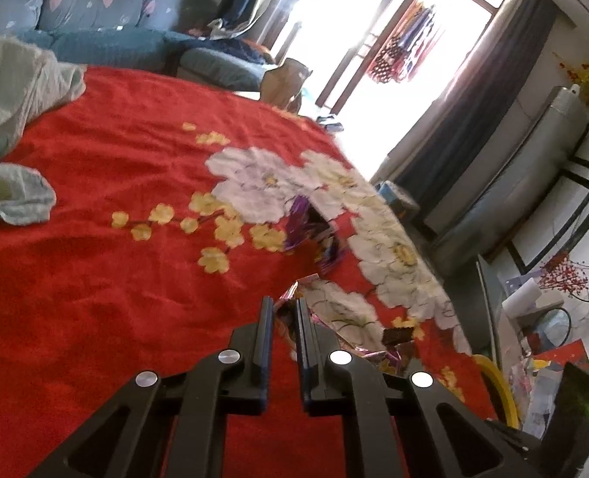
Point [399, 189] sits 1847 millimeters from the camera.
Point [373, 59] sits 1937 millimeters from the camera.
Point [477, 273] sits 1077 millimeters from the camera.
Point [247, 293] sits 178 millimeters from the camera.
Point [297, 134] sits 458 millimeters from the camera.
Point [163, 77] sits 397 millimeters from the camera.
